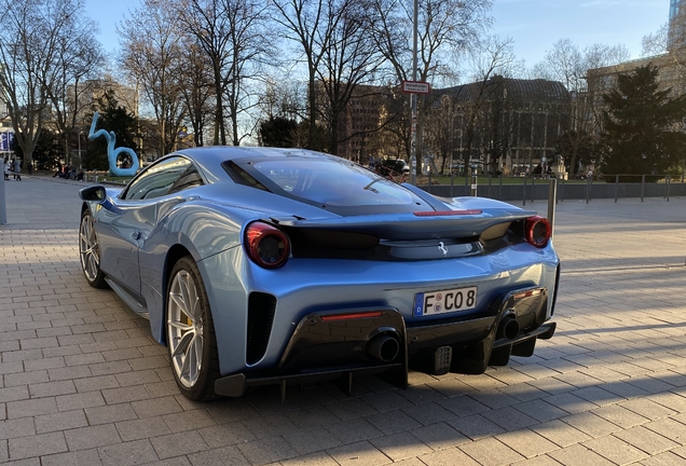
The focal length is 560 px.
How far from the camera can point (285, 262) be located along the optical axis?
2523 mm

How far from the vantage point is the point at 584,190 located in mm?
27016

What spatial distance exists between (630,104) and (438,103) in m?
16.5

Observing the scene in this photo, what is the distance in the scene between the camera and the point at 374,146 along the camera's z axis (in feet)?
209

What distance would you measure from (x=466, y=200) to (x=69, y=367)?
9.18 feet

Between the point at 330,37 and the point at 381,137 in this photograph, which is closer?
the point at 330,37

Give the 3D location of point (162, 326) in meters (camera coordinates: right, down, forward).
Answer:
(-1.09, 0.56, 3.41)

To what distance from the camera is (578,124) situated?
2463 inches

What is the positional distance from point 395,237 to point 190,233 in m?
1.10

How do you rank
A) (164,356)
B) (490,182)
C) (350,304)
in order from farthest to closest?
(490,182), (164,356), (350,304)

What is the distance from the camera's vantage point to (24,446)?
2584 millimetres

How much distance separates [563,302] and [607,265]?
278cm

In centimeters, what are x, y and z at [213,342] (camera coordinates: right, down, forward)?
(-63, 53, 274)

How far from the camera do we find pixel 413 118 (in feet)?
64.8

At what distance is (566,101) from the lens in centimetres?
6231

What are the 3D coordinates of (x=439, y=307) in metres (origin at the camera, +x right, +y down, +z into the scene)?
(0.47, 0.37, 2.75)

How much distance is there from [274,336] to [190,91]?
30.8 meters

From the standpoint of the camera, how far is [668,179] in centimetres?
3133

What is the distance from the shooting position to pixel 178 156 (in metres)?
4.11

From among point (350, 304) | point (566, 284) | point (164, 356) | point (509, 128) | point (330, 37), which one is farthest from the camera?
point (509, 128)

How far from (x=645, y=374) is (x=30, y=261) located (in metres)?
6.99

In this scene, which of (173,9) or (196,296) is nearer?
(196,296)

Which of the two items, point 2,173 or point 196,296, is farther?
point 2,173
